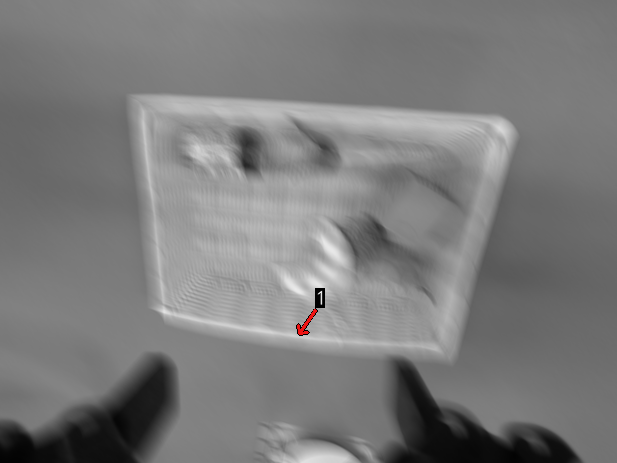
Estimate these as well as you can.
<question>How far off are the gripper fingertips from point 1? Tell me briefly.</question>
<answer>Roughly 0.336 meters.</answer>
